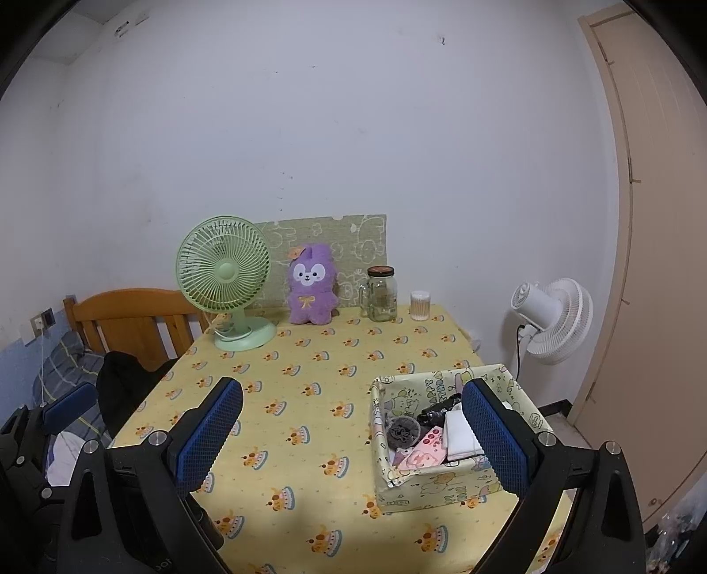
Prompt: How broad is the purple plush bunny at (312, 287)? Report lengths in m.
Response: About 0.128 m

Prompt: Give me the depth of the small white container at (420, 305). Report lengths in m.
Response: About 0.726 m

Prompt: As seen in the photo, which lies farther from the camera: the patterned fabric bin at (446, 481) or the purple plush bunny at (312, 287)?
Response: The purple plush bunny

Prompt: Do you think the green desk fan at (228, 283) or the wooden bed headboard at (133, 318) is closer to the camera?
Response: The green desk fan

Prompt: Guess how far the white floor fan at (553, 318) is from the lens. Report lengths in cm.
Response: About 66.7 cm

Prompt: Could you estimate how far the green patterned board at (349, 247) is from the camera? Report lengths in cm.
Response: About 79.5 cm

